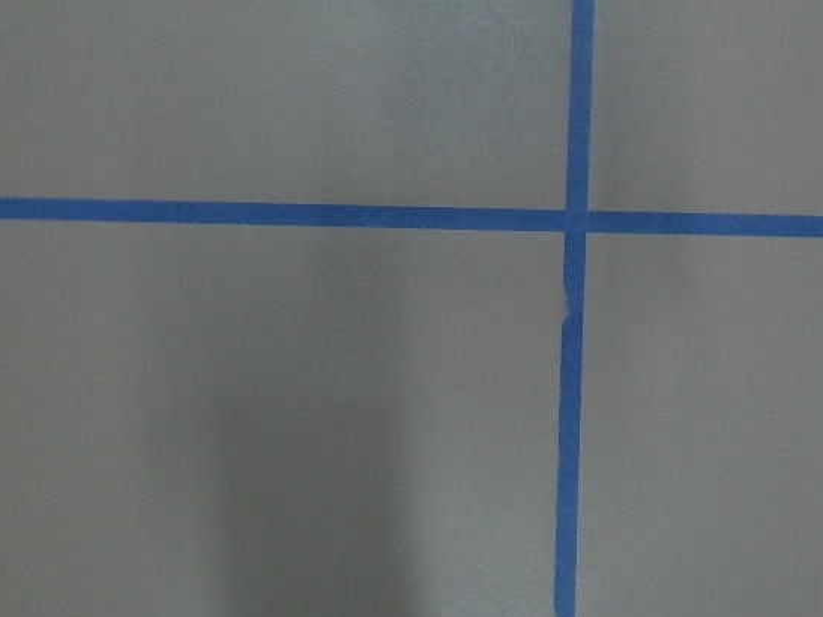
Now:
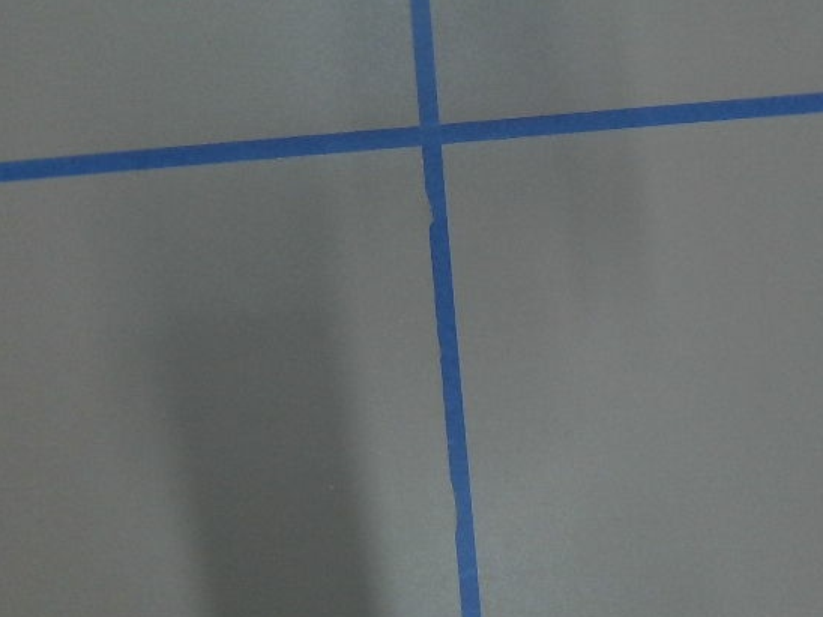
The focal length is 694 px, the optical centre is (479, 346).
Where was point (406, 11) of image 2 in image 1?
[565, 87]
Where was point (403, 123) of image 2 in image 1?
[547, 206]
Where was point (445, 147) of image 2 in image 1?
[589, 235]
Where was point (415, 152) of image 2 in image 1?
[556, 237]
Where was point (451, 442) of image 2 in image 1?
[558, 546]
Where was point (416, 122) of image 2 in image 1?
[562, 206]
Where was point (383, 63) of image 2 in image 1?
[534, 140]
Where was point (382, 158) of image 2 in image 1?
[521, 239]
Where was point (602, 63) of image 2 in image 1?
[766, 165]
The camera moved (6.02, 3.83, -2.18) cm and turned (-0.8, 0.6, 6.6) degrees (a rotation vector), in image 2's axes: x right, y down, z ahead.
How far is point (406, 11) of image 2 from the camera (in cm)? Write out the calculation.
Same point in image 1: (565, 87)
Lens distortion: small
Without the rotation = (565, 87) rotated by (0.8, -0.6, -6.6) degrees = (527, 68)
Disparity in x = 527 - 406 = 121 px
Pixels from centre = 527 - 479 = 48 px
Depth = (focal length × move right - pixels from centre × move ahead) / disparity = (694 × 6.02 - 48 × (-2.18)) / 121 = (4177.88 - (-104.64)) / 121 = 4282.52 / 121 = 35.4 cm
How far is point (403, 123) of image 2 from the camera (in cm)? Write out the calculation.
Same point in image 1: (547, 206)
Lens distortion: small
Without the rotation = (547, 206) rotated by (0.8, -0.6, -6.6) degrees = (523, 190)
Disparity in x = 523 - 403 = 120 px
Pixels from centre = 523 - 479 = 44 px
Depth = (focal length × move right - pixels from centre × move ahead) / disparity = (694 × 6.02 - 44 × (-2.18)) / 120 = (4177.88 - (-95.92)) / 120 = 4273.8 / 120 = 35.6 cm
